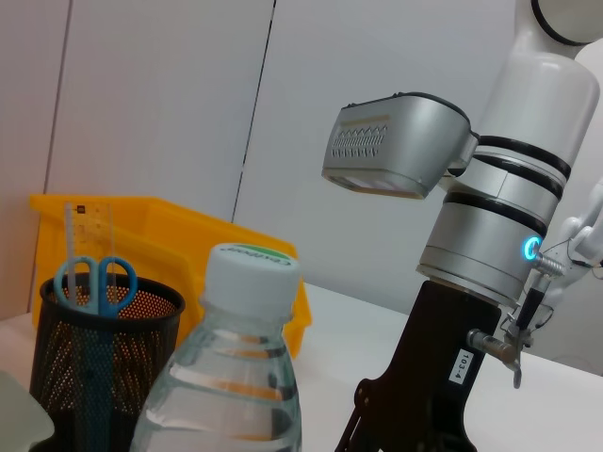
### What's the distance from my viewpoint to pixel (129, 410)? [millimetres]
328

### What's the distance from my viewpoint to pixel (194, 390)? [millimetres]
189

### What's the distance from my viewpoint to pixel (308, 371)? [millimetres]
551

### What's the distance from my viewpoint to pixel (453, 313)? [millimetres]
294

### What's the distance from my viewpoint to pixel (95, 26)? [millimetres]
528

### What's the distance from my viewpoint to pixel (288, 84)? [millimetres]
869

